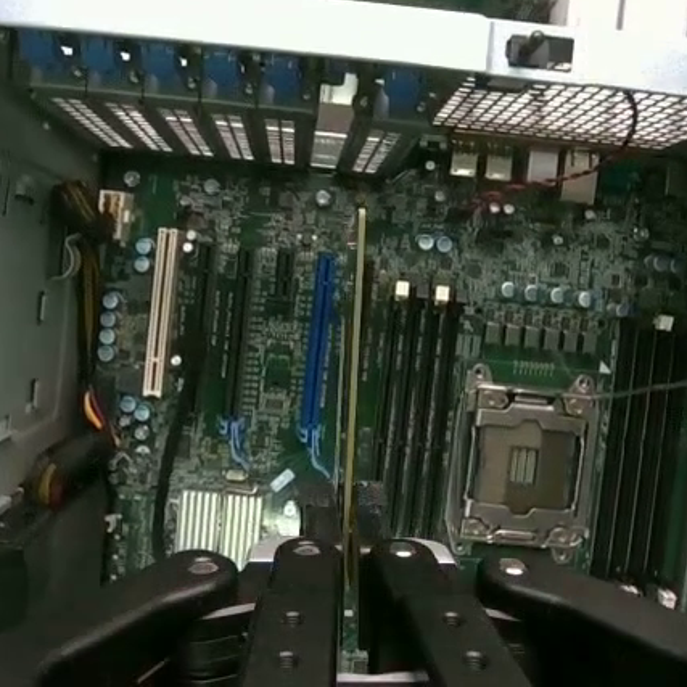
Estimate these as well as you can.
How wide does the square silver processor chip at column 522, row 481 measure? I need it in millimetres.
76 mm
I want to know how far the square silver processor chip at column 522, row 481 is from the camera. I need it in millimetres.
339 mm
